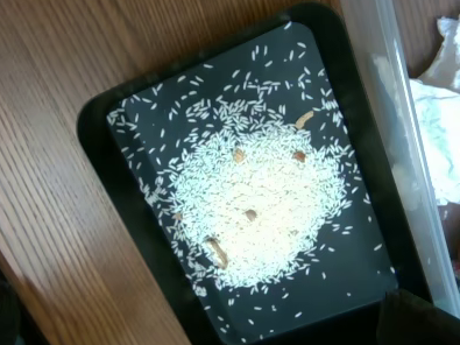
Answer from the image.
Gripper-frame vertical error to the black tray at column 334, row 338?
down 20.5cm
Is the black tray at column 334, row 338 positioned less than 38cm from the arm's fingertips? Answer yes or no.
yes
